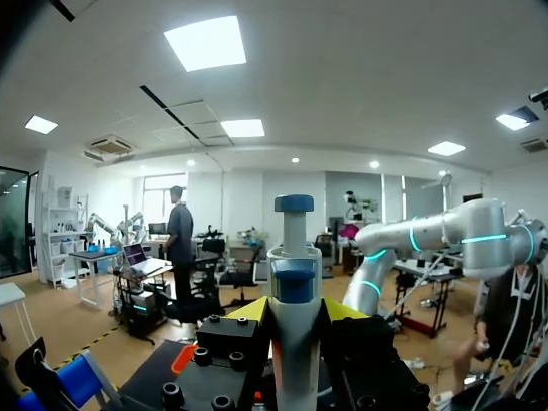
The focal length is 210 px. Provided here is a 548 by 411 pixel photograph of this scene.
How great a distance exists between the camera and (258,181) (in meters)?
5.308

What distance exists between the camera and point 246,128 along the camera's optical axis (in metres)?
3.077

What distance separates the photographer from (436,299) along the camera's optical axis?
2.362 m

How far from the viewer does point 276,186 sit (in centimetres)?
532.3

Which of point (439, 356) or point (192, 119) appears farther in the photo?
point (192, 119)

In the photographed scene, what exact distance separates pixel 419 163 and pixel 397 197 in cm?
158.7

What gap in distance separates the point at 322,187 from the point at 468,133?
12.240ft

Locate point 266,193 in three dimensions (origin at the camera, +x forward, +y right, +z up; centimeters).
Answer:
(530.5, -17.5, 28.6)

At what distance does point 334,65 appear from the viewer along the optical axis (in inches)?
63.62

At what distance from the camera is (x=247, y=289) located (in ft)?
11.021

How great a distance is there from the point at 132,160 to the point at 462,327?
20.413ft

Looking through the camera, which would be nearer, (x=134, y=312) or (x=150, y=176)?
(x=134, y=312)

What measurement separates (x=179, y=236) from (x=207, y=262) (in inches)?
18.21

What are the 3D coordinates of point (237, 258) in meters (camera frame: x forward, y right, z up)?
(3.640, -0.644, -0.918)

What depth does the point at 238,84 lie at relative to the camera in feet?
6.535

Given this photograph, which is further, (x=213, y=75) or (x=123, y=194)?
(x=123, y=194)

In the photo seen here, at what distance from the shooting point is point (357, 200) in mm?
2264

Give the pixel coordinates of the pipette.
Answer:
(294,310)
